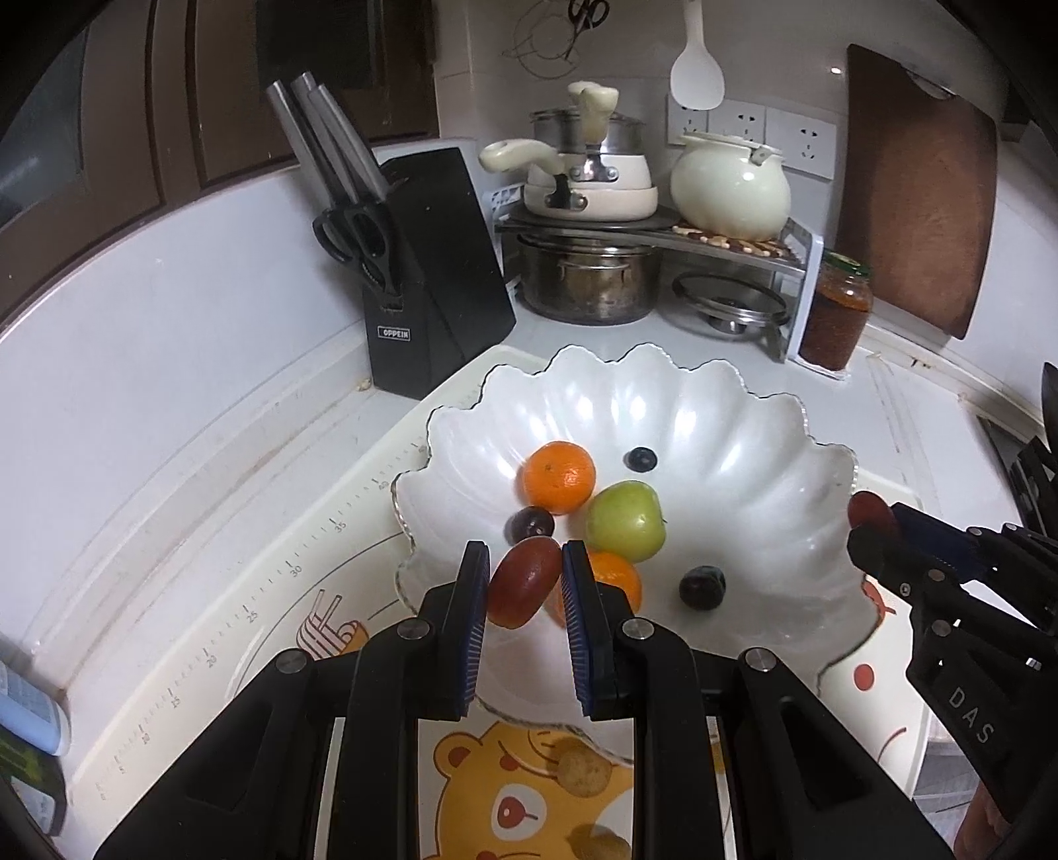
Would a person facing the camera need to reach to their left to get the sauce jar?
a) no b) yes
b)
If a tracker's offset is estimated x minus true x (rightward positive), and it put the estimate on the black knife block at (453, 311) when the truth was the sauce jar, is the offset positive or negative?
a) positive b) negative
b)
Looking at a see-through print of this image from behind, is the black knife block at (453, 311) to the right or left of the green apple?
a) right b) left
a)
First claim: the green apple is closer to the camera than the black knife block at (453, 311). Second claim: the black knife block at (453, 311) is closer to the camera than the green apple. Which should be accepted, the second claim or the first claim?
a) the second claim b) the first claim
b)
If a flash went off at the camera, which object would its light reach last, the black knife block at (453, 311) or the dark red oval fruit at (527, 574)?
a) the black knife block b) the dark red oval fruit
a)
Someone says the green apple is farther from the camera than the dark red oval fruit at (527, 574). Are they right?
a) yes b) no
a)
